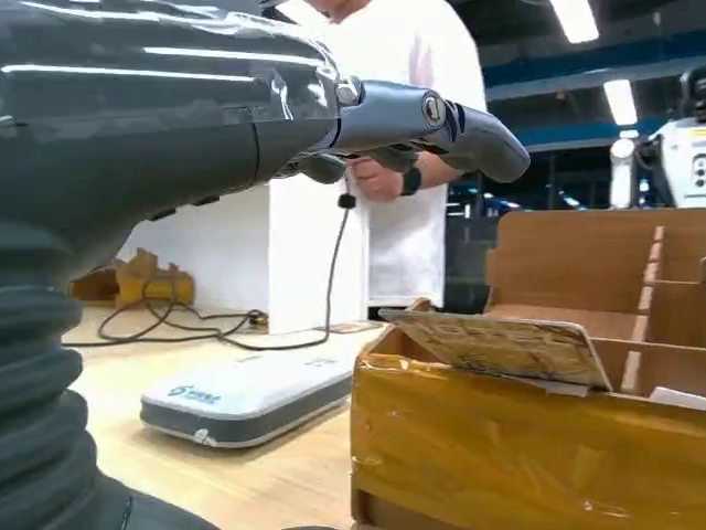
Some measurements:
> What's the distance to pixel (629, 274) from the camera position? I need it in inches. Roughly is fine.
10
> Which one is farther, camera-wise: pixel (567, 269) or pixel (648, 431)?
pixel (567, 269)
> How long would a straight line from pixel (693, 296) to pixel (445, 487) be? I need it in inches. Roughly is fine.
5
